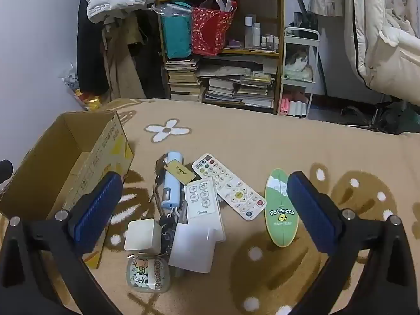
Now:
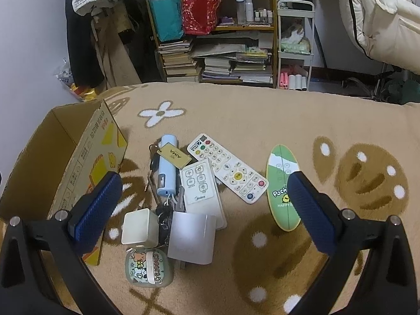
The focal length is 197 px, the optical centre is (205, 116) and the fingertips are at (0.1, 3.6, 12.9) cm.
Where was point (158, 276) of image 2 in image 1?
[158, 282]
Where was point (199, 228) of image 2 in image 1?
[201, 240]
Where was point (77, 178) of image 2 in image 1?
[87, 184]
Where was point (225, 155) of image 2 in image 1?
[227, 175]
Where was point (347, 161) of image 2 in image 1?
[341, 187]
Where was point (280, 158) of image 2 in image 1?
[278, 180]
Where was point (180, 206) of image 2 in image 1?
[182, 219]
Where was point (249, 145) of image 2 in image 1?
[250, 166]
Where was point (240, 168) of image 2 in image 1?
[241, 188]
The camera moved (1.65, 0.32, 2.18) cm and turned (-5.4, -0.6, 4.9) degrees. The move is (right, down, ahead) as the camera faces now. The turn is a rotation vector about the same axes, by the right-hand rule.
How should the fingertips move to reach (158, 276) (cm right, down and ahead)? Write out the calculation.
Same point in image 1: (158, 282)
Lens distortion: too large to triangulate
Depth by eye: about 16.1 cm
Right of the camera: about -5.3 cm
Down from the camera: about 18.1 cm
From the fingertips = (right, down, depth) - fingertips = (-5.3, 18.1, 16.1) - (0.1, 3.6, 12.9) = (-5.4, 14.5, 3.2) cm
Between the fingers? no
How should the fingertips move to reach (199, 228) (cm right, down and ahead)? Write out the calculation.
Same point in image 1: (201, 240)
Lens distortion: too large to triangulate
Depth by eye: about 19.4 cm
Right of the camera: about -0.6 cm
Down from the camera: about 12.6 cm
From the fingertips = (right, down, depth) - fingertips = (-0.6, 12.6, 19.4) - (0.1, 3.6, 12.9) = (-0.7, 9.0, 6.5) cm
Between the fingers? no
